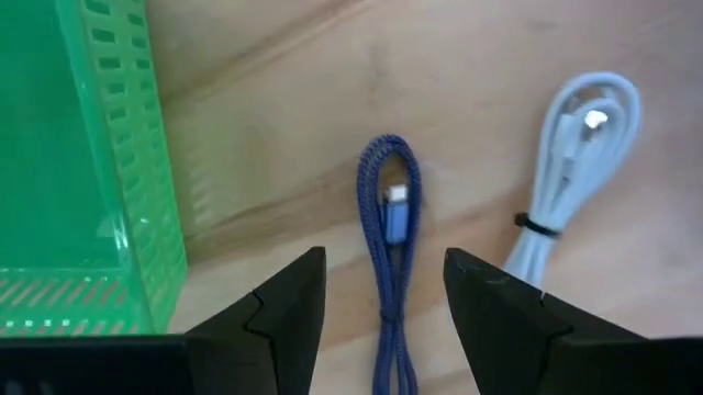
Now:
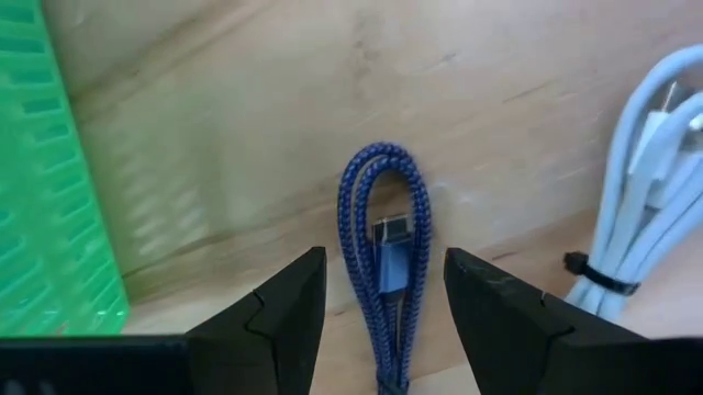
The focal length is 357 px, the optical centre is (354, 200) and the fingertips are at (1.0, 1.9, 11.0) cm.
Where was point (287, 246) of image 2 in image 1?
[313, 213]
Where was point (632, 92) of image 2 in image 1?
[553, 101]
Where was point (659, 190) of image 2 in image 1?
[571, 166]
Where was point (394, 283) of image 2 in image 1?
[397, 236]
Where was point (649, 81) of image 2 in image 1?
[562, 95]
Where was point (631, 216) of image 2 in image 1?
[553, 184]
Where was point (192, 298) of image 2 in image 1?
[236, 258]
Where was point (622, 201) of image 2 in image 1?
[548, 174]
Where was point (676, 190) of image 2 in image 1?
[580, 166]
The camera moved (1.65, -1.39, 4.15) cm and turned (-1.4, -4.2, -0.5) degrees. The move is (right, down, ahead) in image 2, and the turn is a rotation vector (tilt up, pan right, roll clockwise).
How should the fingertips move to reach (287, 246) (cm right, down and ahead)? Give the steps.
In image 1: (313, 213)
Lens distortion: small
With the camera's turn undone = (313, 213) rotated by (1.4, 4.2, 0.5) degrees = (339, 204)
Parallax in x = 339 - 287 = 52 px
Pixels from centre = 339 - 354 = -15 px
Depth = (focal length * move right - pixels from centre * move ahead) / parallax = (357 * 1.65 - (-15) * 4.15) / 52 = (589.05 - (-62.25)) / 52 = 651.3 / 52 = 12.5 cm
Right of the camera = (x - centre x) * depth / focal length = (287 - 354) * 12.5 / 357 = -2.3 cm
Down from the camera = (y - centre y) * depth / focal length = (246 - 200) * 12.5 / 357 = 1.6 cm
From the fingertips = (right, down, depth) - fingertips = (-2.3, 1.6, 12.5) - (1.0, 1.9, 11.0) = (-3.3, -0.3, 1.5) cm
Between the fingers? no
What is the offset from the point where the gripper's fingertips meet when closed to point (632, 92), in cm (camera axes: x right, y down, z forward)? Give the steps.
In image 1: (553, 101)
Lens distortion: small
With the camera's turn undone = (553, 101) rotated by (1.4, 4.2, 0.5) degrees = (591, 89)
Parallax in x = 591 - 632 = -41 px
Pixels from centre = 591 - 354 = 237 px
Depth = (focal length * move right - pixels from centre * move ahead) / parallax = (357 * 1.65 - 237 * 4.15) / (-41) = (589.05 - 983.55) / (-41) = -394.5 / (-41) = 9.6 cm
Right of the camera = (x - centre x) * depth / focal length = (632 - 354) * 9.6 / 357 = 7.5 cm
Down from the camera = (y - centre y) * depth / focal length = (92 - 200) * 9.6 / 357 = -2.9 cm
From the fingertips = (right, down, depth) - fingertips = (7.5, -2.9, 9.6) - (1.0, 1.9, 11.0) = (6.5, -4.8, -1.4) cm
Between the fingers? no
